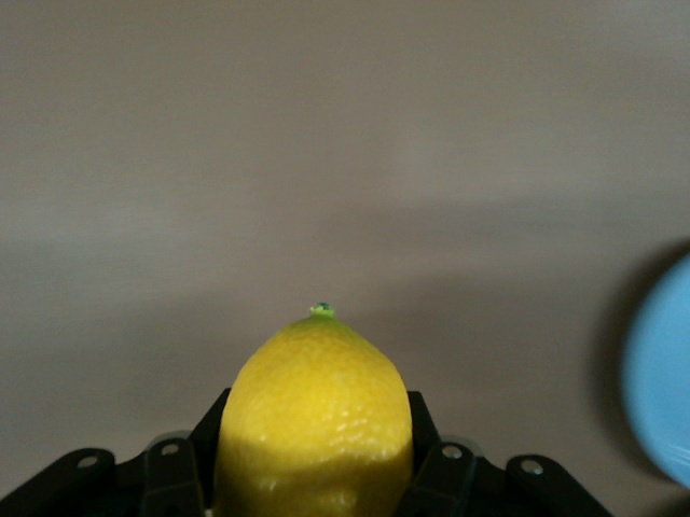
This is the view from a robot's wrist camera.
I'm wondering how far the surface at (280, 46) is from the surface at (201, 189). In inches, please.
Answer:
The actual distance between the surface at (201, 189) and the surface at (280, 46) is close to 4.2 inches.
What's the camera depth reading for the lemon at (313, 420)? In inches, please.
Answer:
Relative to the camera, the lemon at (313, 420) sits at a depth of 4.2 inches.
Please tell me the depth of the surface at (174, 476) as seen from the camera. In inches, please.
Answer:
Seen from the camera, the surface at (174, 476) lies at a depth of 3.8 inches.
